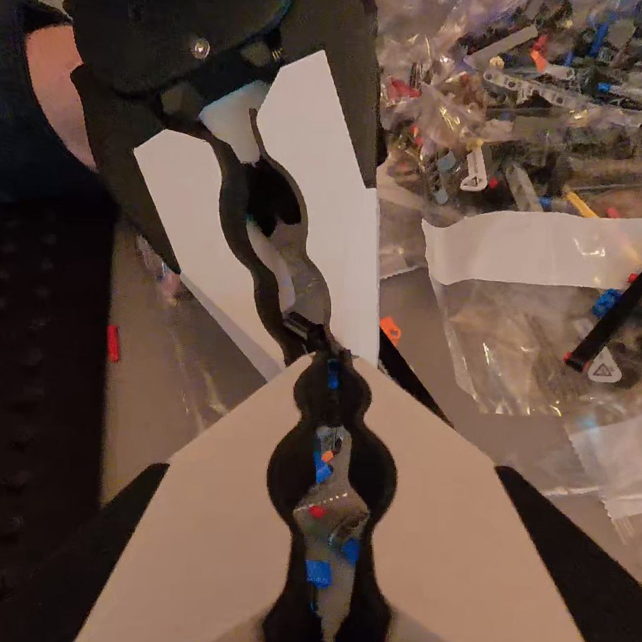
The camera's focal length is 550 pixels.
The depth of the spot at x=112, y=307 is thirty-two centimetres.
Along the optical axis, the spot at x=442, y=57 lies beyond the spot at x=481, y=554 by thirty-three centimetres.
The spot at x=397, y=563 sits seven centimetres from the camera.
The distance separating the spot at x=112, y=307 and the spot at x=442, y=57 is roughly twenty-eight centimetres.
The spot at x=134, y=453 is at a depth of twenty-five centimetres.
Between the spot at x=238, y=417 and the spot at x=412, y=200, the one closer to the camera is the spot at x=238, y=417.
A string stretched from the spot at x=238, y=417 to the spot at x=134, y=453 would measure seventeen centimetres.
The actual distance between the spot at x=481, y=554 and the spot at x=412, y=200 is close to twenty-seven centimetres.
